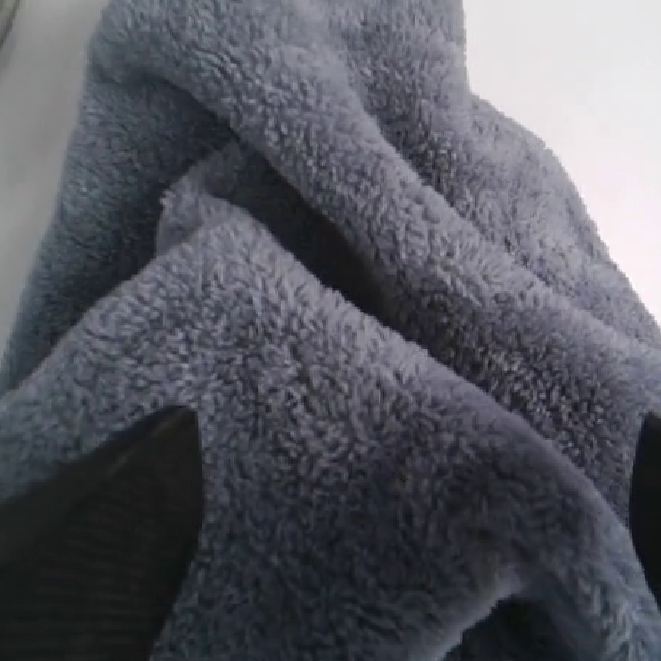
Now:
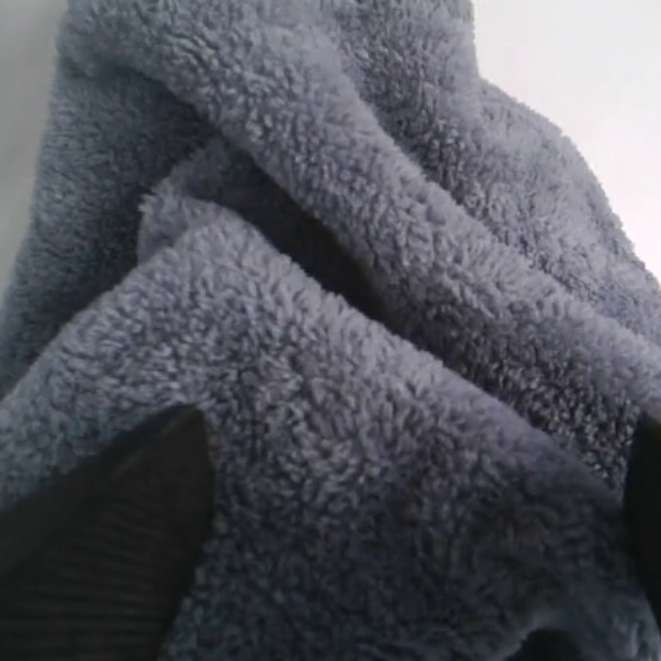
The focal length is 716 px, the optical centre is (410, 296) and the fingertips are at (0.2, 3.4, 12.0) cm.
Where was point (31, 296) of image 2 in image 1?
[54, 279]
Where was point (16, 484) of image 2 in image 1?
[41, 451]
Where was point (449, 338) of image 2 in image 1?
[440, 324]
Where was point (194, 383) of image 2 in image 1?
[203, 365]
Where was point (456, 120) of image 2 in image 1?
[449, 133]
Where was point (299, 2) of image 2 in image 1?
[311, 22]
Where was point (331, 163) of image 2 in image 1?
[339, 167]
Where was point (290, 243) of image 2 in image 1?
[296, 240]
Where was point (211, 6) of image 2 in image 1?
[235, 25]
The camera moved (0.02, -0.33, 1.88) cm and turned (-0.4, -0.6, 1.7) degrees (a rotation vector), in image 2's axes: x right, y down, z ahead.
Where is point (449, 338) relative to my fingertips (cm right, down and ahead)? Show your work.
In image 1: (440, 324)
Lens distortion: small
With the camera's turn undone = (440, 324) rotated by (0.4, 0.6, -1.7) degrees = (448, 318)
Disparity in y = 318 - 338 = -20 px
Pixels from centre = 318 - 296 = 22 px
Depth = (focal length * move down - pixels from centre * move ahead) / disparity = (716 * (-0.33) - 22 * 1.88) / (-20) = (-236.28 - 41.36) / (-20) = -277.64 / (-20) = 13.9 cm
Right of the camera = (x - centre x) * depth / focal length = (449 - 410) * 13.9 / 716 = 0.8 cm
Down from the camera = (y - centre y) * depth / focal length = (338 - 296) * 13.9 / 716 = 0.8 cm
Offset = (right, down, depth) - fingertips = (0.8, 0.8, 13.9) - (0.2, 3.4, 12.0) = (0.6, -2.6, 1.9) cm
Would the fingertips close on that exact spot? no
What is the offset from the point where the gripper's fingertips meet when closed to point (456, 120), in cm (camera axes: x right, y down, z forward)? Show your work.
In image 1: (449, 133)
Lens distortion: small
With the camera's turn undone = (449, 133) rotated by (0.4, 0.6, -1.7) degrees = (452, 126)
Disparity in y = 126 - 120 = 6 px, too small to triangulate
Depth by eye: about 15.7 cm
Right of the camera = (x - centre x) * depth / focal length = (456 - 410) * 15.7 / 716 = 1.0 cm
Down from the camera = (y - centre y) * depth / focal length = (120 - 296) * 15.7 / 716 = -3.9 cm
Offset = (right, down, depth) - fingertips = (1.0, -3.9, 15.7) - (0.2, 3.4, 12.0) = (0.8, -7.3, 3.7) cm
Would the fingertips close on that exact spot? no
